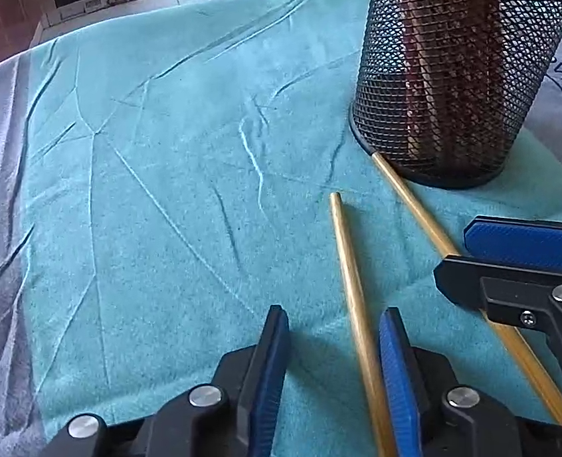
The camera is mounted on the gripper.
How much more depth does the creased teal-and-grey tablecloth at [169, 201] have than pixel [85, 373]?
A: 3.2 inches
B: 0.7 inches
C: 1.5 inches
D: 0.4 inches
C: 1.5 inches
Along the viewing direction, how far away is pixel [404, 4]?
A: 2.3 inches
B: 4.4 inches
B: 4.4 inches
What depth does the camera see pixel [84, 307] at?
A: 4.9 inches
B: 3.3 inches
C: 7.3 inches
A: 4.9 inches
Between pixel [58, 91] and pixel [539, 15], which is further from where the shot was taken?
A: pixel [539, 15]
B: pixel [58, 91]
B: pixel [58, 91]
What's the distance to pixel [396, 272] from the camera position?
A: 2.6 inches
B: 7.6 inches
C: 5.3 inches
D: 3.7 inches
C: 5.3 inches
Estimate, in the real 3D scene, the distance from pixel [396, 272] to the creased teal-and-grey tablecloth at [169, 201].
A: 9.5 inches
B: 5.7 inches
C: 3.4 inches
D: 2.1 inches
C: 3.4 inches
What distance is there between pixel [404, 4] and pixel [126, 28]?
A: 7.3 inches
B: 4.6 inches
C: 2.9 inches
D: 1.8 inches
A: 7.3 inches
